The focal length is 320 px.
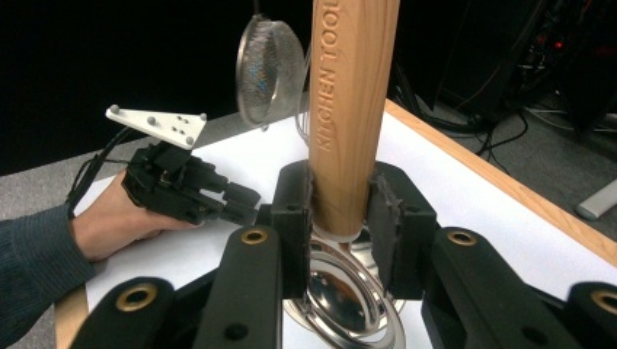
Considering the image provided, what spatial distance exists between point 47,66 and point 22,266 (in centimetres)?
90.8

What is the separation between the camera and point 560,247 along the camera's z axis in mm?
368

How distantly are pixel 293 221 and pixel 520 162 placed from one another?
1673mm

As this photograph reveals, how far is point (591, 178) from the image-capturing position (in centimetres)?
136.0

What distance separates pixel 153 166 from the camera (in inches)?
11.84

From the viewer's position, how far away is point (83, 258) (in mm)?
306

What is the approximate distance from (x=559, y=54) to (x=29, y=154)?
235.6 centimetres

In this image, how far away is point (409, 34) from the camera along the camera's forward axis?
1.437 metres

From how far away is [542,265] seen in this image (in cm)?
35.1

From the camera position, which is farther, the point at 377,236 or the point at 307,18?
the point at 307,18

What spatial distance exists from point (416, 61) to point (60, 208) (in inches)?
58.80

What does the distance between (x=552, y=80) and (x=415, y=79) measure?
84.1 centimetres

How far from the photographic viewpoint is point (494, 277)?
5.9 centimetres

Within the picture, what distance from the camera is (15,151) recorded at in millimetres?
1021

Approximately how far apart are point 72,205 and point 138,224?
0.090m

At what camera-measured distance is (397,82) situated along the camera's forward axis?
152.3 centimetres

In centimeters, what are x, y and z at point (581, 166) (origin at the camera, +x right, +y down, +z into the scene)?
(122.9, -3.3, 141.1)

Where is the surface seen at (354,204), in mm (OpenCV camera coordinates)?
(14, 9, 98)

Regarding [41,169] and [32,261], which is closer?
[32,261]

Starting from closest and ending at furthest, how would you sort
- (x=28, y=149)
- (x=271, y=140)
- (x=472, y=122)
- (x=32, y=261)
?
(x=32, y=261) < (x=271, y=140) < (x=28, y=149) < (x=472, y=122)

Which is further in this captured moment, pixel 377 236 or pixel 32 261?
pixel 32 261

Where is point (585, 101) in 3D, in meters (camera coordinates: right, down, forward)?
(1.277, -0.335, 1.445)

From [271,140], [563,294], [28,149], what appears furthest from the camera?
[28,149]
